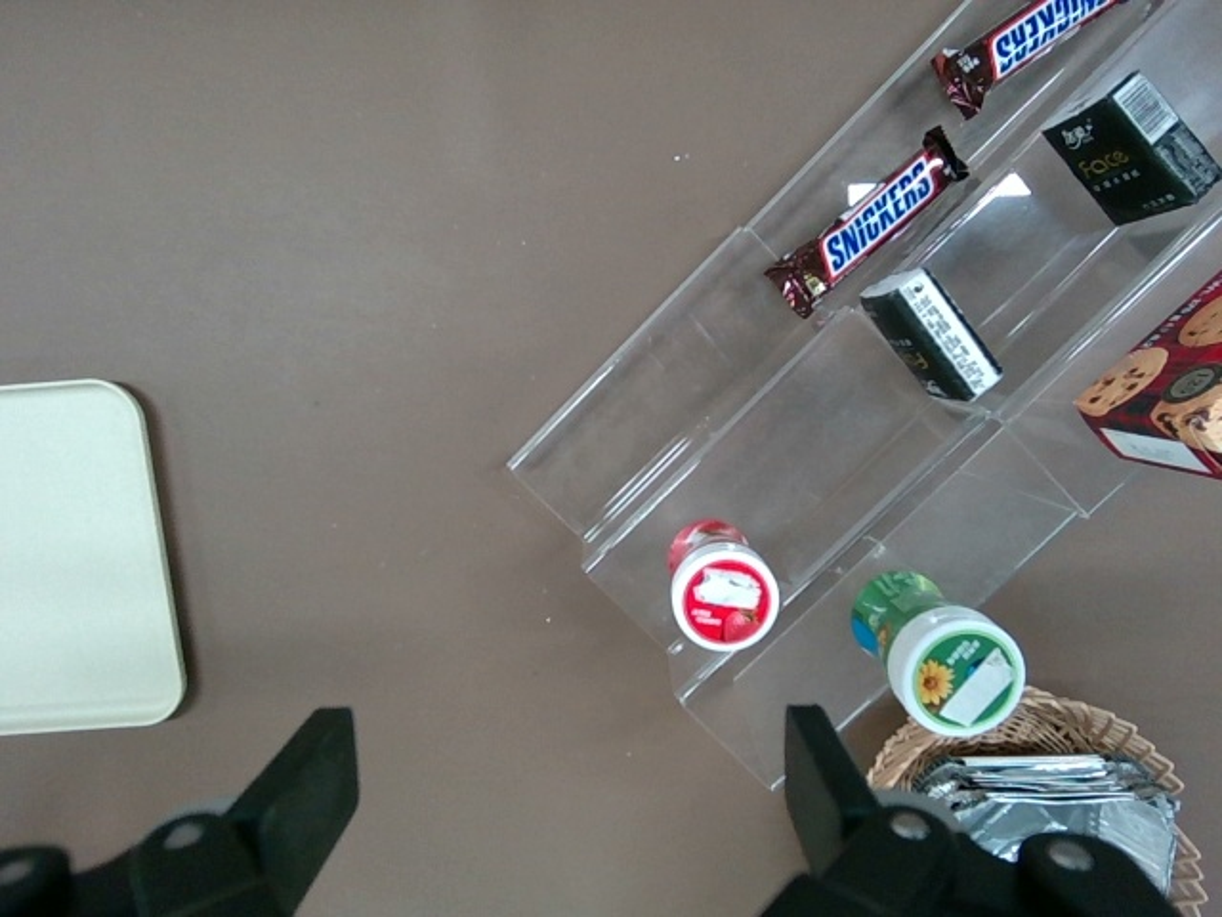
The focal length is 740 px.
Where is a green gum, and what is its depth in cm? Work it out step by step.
Position in the image: (942, 656)
Edge pixels: (854, 605), (1013, 711)
Span in pixels = √((1013 - 854)² + (711 - 605)²) = 191 px
Physical span ≈ 8.9 cm
Depth = focal length · physical span / span in pixels = 740 · 8.9 / 191 = 34.5 cm
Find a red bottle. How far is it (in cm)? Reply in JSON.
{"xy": [724, 583], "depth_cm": 37.5}
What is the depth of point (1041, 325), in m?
0.485
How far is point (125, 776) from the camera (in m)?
0.580
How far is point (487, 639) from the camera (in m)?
0.562
